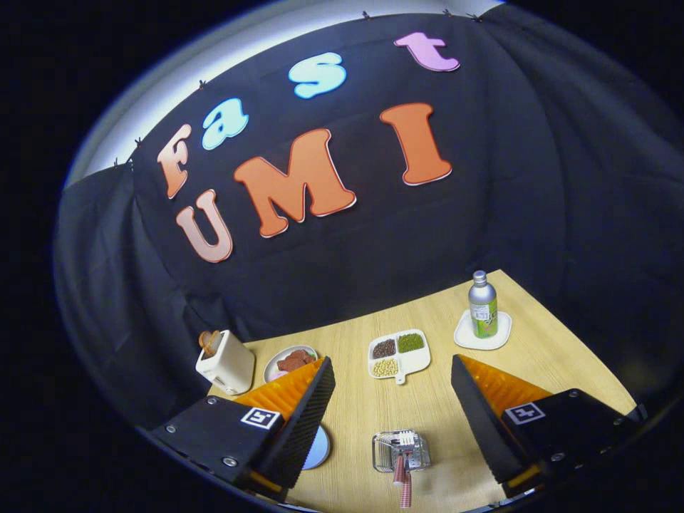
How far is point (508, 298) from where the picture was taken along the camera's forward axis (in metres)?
0.49

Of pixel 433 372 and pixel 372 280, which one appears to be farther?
pixel 372 280

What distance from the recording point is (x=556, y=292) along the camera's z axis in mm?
611

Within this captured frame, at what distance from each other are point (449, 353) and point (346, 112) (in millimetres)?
748

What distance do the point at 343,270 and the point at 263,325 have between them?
18.89 inches

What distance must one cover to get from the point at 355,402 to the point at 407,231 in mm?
548

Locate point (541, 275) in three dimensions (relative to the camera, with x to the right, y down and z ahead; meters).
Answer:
(0.703, 0.072, 0.610)

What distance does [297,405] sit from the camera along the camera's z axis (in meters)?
0.09

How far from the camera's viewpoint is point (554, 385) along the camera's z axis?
0.21m

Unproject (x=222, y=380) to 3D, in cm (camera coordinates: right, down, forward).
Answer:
(-36.4, 38.3, 50.9)

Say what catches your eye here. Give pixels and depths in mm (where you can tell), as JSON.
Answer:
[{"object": "white toaster", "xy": [224, 361], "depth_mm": 544}, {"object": "pale blue plate", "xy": [319, 447]}, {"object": "silver bottle", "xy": [483, 304], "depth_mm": 356}, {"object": "red-and-white checked handle", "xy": [405, 485]}, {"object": "wire cutlery holder", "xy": [400, 450]}]

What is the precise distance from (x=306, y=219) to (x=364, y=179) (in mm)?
221

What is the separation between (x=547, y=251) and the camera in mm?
571

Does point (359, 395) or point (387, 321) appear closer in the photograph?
point (359, 395)

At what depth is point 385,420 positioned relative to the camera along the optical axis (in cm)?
33.1

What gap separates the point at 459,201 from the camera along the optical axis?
0.60m

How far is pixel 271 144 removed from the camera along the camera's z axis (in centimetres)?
61.2

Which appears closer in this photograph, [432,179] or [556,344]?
[556,344]
